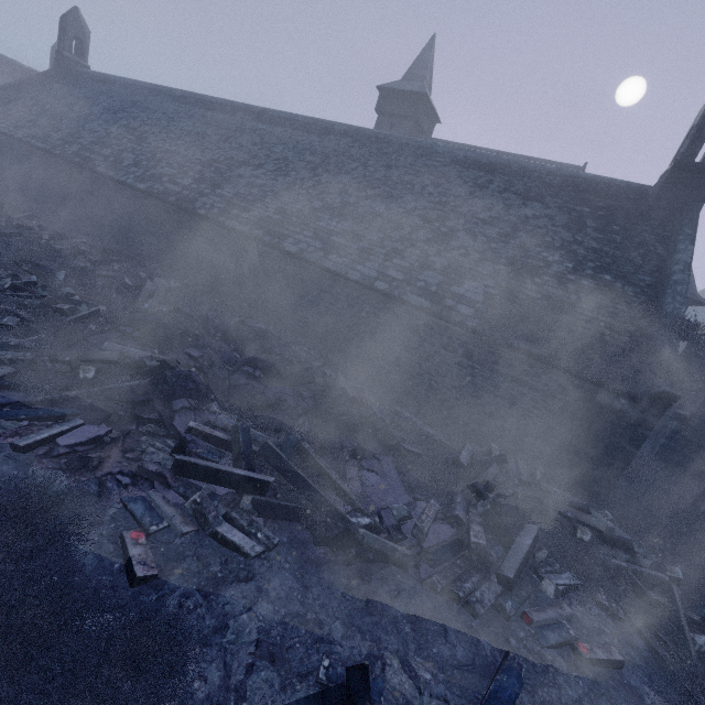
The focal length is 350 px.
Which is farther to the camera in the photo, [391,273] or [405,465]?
[391,273]

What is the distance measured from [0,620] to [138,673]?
1.13 meters

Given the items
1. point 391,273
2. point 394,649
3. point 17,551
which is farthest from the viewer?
point 391,273

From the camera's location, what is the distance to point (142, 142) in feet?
61.9

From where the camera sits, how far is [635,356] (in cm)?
831

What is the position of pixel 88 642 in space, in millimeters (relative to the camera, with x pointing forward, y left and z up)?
(2939, 2200, -2420)

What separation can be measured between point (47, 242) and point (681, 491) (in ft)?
72.7

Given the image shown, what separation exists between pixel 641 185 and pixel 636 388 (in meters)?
8.96

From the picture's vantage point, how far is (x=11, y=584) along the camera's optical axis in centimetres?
306

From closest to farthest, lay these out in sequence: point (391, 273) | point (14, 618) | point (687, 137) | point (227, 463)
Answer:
point (14, 618), point (227, 463), point (391, 273), point (687, 137)

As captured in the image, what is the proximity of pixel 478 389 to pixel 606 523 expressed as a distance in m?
4.11

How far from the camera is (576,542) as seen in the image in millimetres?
6203

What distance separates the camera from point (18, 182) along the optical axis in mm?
21594

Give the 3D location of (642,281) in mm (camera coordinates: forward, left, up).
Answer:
(10016, -8247, 2019)

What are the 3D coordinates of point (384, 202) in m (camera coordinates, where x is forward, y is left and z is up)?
(13.45, -1.24, 5.74)

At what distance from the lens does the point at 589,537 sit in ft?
20.7

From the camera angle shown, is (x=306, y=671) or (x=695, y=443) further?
(x=695, y=443)

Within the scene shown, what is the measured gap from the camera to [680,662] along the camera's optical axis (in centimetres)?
471

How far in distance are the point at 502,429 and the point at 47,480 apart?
9.51 meters

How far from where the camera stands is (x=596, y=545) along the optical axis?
639 centimetres

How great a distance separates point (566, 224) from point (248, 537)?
13.0 metres

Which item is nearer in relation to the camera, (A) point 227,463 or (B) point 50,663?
(B) point 50,663

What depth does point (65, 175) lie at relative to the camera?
19.0 metres
